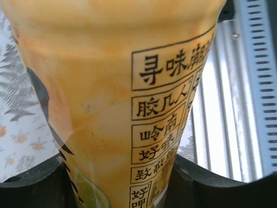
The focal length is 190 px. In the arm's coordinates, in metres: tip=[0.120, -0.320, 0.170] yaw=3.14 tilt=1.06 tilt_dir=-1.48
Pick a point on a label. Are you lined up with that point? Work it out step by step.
Label: at (169, 133)
Going straight down, the gripper lands at: (120, 143)
Offset right in the picture ~ 0.031 m
Offset up in the picture ~ -0.002 m
Picture right, in the arm's axes = (cos(yaw), sin(yaw)) = (cos(3.14), sin(3.14)) = (-1.000, 0.002)
Picture up, in the arm's axes = (-sin(yaw), cos(yaw)) = (-0.002, -1.000)
Move = offset right * picture right + offset up * picture up = 0.031 * (-1.000, 0.002) + (-0.002) * (-0.002, -1.000) = (-0.031, 0.002) m
New position = tip + move = (0.120, -0.320) + (-0.031, 0.002) = (0.089, -0.318) m
Distance to move = sqrt((-0.031)**2 + 0.002**2) = 0.031 m
Lined up (within 0.02 m)? 0.031 >= 0.02, so no
